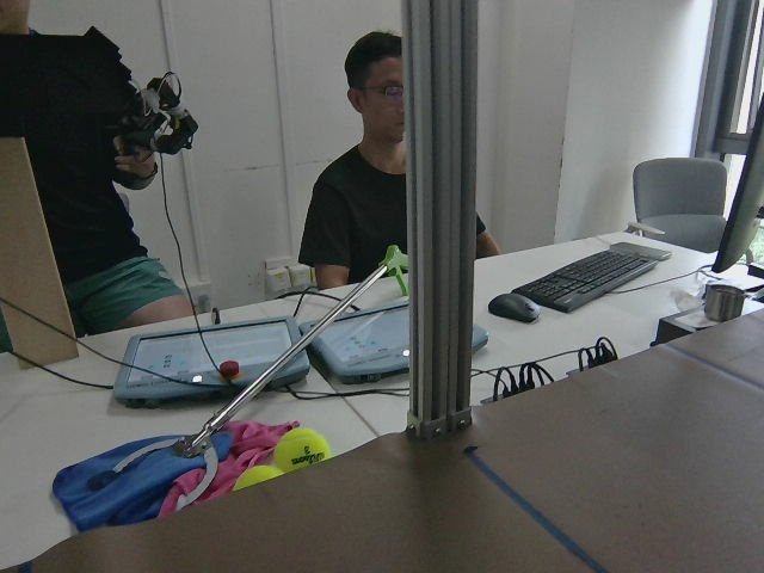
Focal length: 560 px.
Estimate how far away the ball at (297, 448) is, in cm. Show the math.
Real span ≈ 6.3 cm
Opposite edges: (274, 456), (324, 439)
Span in the image = √((324 − 274)² + (456 − 439)²) = 53 px
Distance from the camera = focal length × real span / span in the image = 560 × 6.3 / 53 = 66.6 cm
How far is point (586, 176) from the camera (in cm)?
239.0
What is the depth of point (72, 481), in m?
0.672
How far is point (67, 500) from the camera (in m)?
0.646
